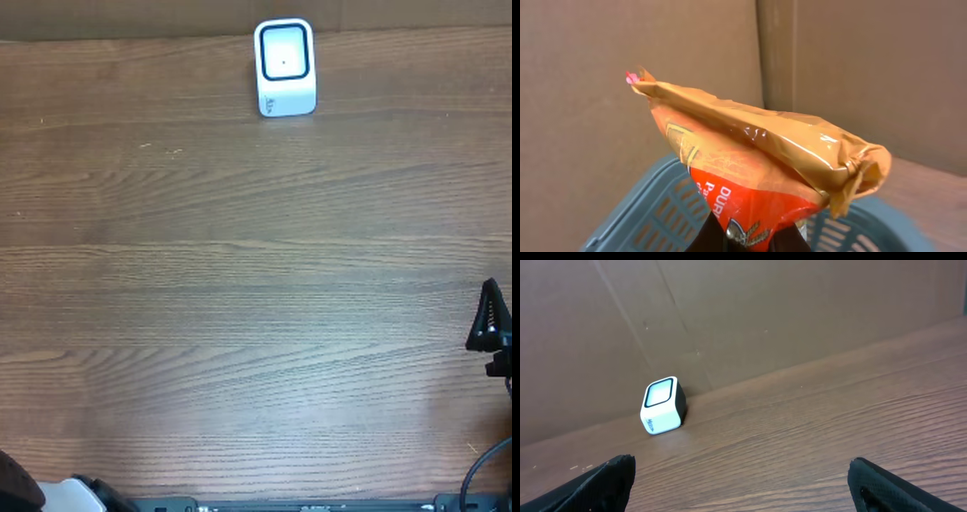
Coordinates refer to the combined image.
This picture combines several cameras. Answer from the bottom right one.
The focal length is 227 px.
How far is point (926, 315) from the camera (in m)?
0.553
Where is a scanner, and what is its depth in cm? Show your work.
Location: (663, 406)
Edge pixels: (640, 413), (686, 398)
Span in the image = sqrt((686 - 640)**2 + (413 - 398)**2) = 48 px
Actual span ~ 11.8 cm
Distance from the camera = focal length * actual span / span in the image = 227 * 11.8 / 48 = 55.8 cm
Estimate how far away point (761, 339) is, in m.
0.598
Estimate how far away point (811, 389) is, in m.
0.491
